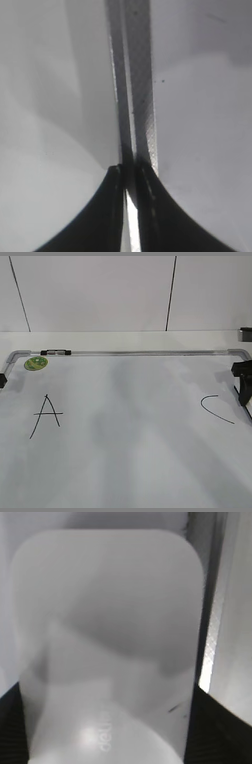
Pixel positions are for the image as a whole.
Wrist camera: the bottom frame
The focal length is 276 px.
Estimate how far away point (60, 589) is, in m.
0.089
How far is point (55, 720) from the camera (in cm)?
10.2
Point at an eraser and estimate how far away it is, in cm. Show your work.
Position in the image: (106, 625)
Opposite edges: (21, 656), (196, 656)
Span in pixels = 196 − 21 = 175 px
Real span ≈ 6.0 cm
Distance = focal length × real span ÷ span in pixels = 276 × 6.0 ÷ 175 = 9.5 cm
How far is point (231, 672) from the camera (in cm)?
14.2
